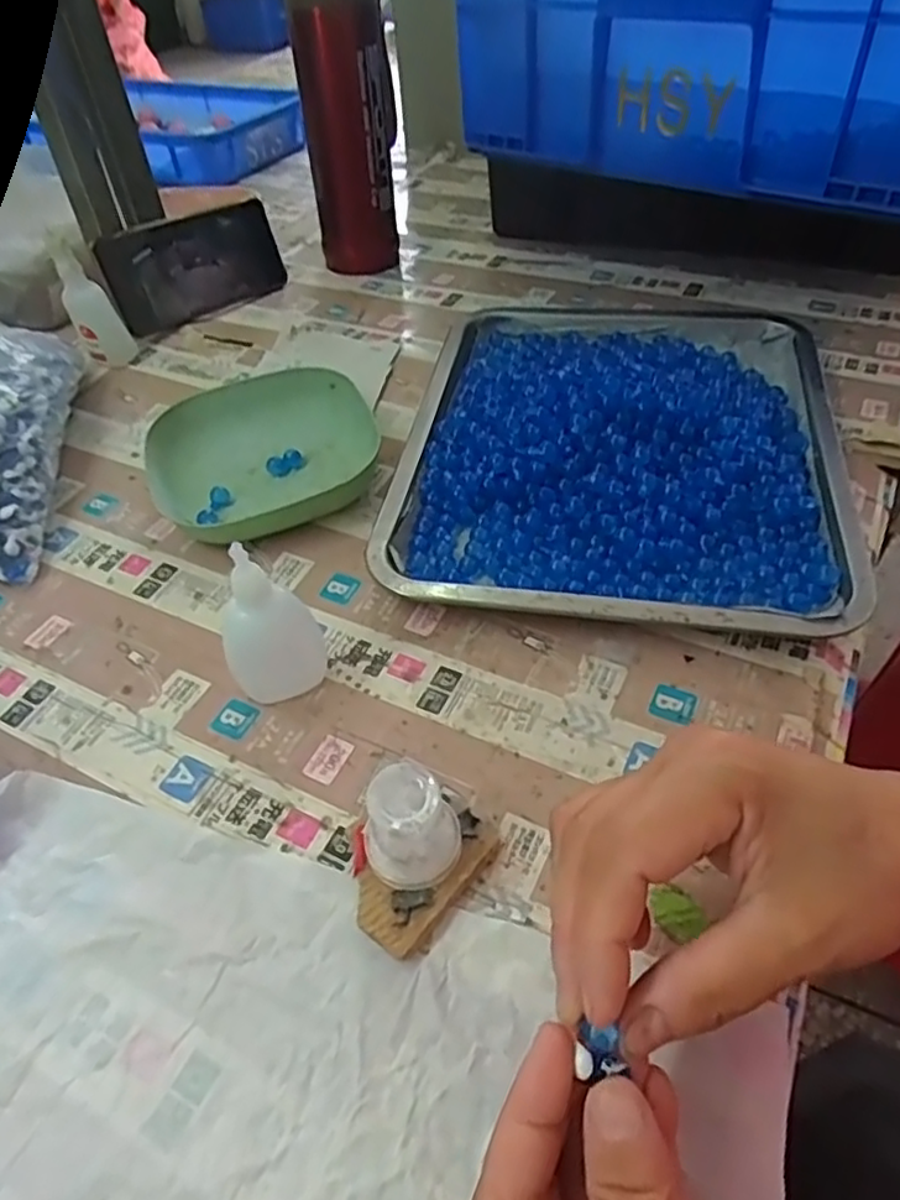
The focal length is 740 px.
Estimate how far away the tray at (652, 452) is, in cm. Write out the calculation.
Edge pixels: (371, 528), (873, 573)
True span across the line of sight: about 32.2 cm
Span in the image = sqrt((873 - 371)^2 + (573 - 528)^2) = 504 px
Depth = focal length * true span / span in the image = 740 * 32.2 / 504 = 47.3 cm
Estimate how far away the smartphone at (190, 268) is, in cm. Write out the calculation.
Edge pixels: (110, 293), (273, 235)
True span across the line of sight: about 15.1 cm
Span in the image = sqrt((273 - 110)^2 + (293 - 235)^2) = 173 px
Depth = focal length * true span / span in the image = 740 * 15.1 / 173 = 64.6 cm
